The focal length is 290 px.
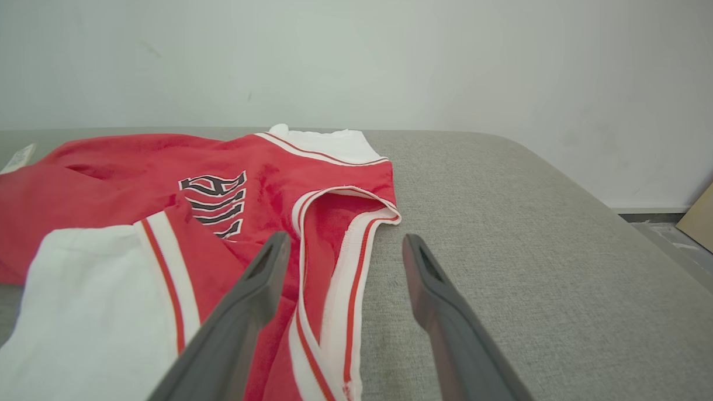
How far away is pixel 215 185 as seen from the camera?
233mm

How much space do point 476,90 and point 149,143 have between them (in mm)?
564

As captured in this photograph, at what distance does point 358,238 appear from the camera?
0.626 feet

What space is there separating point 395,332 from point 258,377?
0.07m

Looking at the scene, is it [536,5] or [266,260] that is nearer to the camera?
[266,260]

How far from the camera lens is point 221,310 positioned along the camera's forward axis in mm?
69

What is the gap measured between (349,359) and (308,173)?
0.15m

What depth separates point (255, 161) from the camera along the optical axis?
0.25m

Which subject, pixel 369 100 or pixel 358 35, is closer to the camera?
pixel 358 35

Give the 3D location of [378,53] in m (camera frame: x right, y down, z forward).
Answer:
(0.039, -0.266, 0.539)

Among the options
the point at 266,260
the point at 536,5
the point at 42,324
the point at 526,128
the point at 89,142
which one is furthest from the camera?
the point at 526,128

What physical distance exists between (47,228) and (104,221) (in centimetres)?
2.9

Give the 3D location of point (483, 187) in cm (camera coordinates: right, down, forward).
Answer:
(12.7, -1.3, 29.1)

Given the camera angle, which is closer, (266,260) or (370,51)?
(266,260)

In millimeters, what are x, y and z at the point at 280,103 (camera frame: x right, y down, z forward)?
(-149, -188, 567)

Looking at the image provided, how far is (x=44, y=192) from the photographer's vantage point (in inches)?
6.67

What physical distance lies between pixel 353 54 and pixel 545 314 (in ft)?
1.67

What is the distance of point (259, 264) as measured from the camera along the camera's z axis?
0.09 m

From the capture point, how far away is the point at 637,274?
211mm

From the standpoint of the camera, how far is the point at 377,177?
0.26 m

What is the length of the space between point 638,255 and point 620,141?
613mm

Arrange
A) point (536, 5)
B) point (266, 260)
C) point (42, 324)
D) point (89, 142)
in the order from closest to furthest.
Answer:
1. point (266, 260)
2. point (42, 324)
3. point (89, 142)
4. point (536, 5)

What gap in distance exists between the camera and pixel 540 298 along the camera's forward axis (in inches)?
7.18
